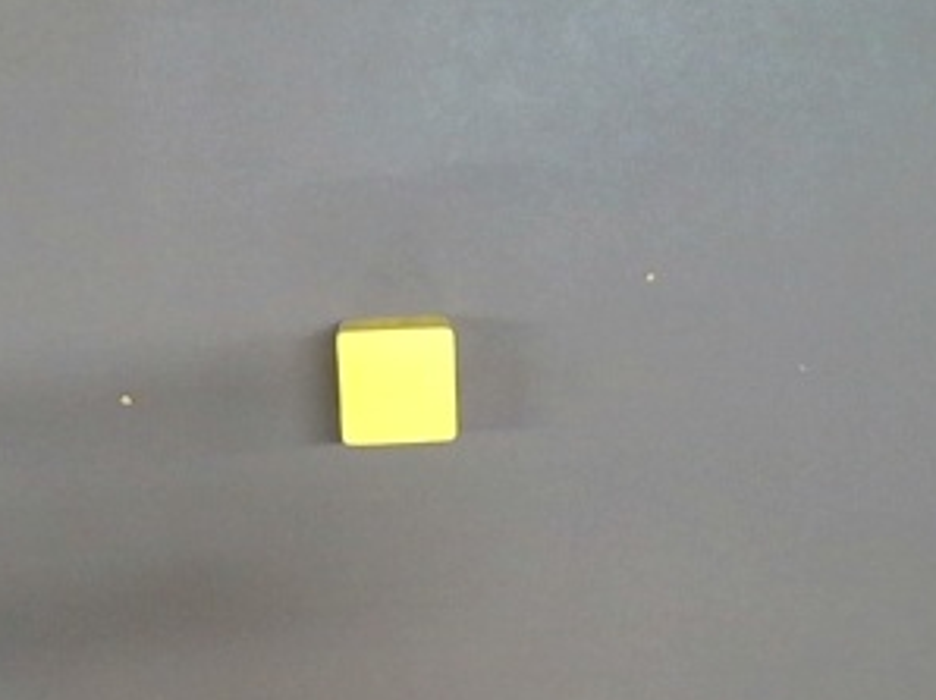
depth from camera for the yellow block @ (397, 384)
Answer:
The depth is 0.520 metres.
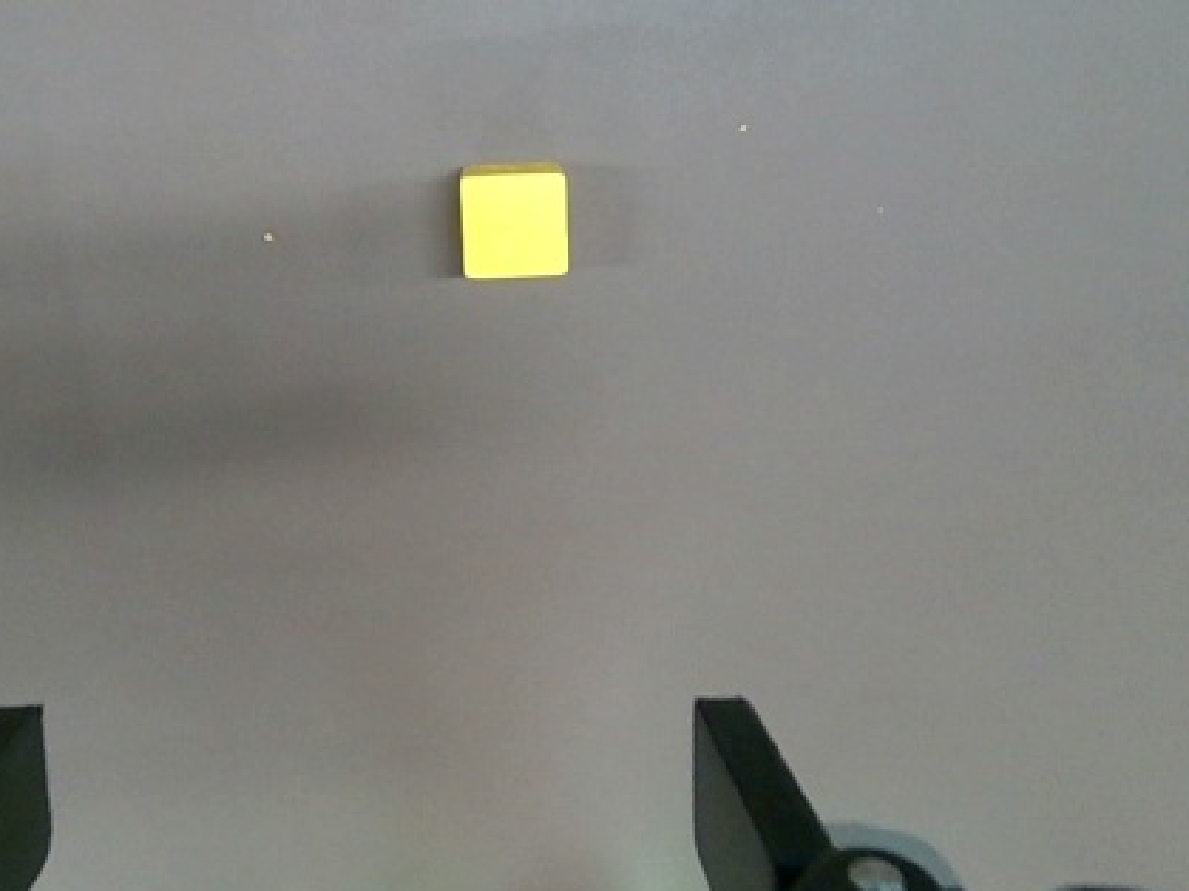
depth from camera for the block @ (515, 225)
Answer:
The depth is 0.519 metres.
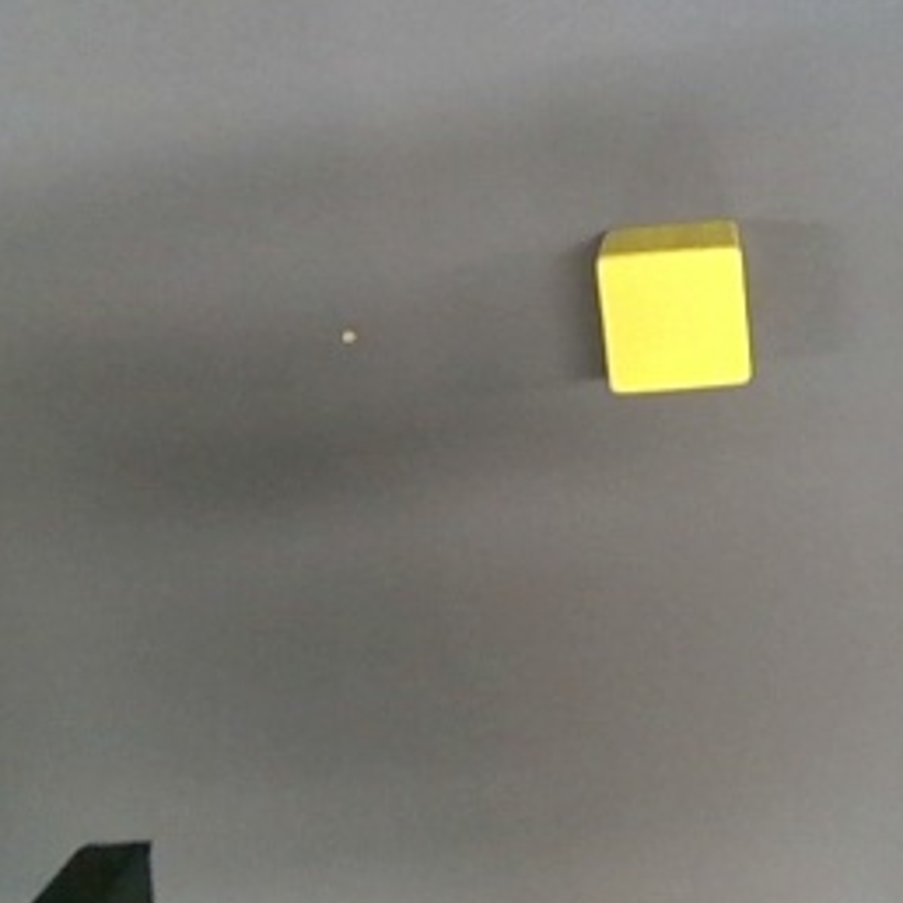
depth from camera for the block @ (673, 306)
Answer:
The depth is 0.464 metres.
